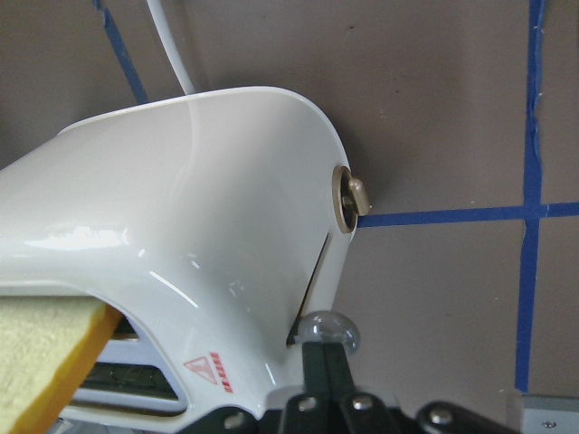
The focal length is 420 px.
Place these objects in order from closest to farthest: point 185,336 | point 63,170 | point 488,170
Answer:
point 185,336 → point 63,170 → point 488,170

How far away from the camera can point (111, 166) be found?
0.20 m

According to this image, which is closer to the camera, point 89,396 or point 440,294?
point 89,396

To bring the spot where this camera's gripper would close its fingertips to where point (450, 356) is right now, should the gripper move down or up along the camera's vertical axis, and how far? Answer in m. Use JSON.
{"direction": "down", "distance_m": 0.060}

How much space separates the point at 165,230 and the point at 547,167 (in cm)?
21.9

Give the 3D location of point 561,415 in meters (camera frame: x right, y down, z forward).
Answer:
(0.221, 0.167, 0.344)

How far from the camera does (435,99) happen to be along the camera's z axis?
23.9cm

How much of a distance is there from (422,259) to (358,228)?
2.02 inches

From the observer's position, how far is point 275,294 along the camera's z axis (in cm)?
16.5

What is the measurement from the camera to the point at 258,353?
15.4 cm

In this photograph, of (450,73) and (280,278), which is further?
(450,73)

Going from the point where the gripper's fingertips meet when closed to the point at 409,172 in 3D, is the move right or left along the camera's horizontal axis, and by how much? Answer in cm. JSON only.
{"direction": "right", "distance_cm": 6.3}

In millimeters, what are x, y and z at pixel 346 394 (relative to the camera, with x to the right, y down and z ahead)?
(15, 52, 120)

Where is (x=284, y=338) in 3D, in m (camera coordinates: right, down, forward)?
(-0.004, 0.049, 0.164)

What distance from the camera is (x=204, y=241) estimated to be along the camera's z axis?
14.8cm

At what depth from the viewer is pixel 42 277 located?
0.16 meters

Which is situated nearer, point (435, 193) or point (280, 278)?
point (280, 278)

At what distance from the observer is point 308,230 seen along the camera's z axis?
7.77 inches

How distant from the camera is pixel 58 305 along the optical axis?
0.18m

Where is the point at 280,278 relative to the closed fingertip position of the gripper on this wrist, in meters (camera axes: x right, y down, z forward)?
(-0.017, -0.034, 0.010)

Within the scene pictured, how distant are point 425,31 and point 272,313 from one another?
0.548 ft

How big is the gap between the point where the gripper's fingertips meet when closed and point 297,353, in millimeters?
13

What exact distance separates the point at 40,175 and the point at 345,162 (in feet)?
0.54

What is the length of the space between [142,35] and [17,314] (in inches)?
7.08

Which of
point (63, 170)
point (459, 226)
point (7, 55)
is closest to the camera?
point (63, 170)

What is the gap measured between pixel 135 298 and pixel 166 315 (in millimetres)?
12

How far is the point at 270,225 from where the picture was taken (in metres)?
0.17
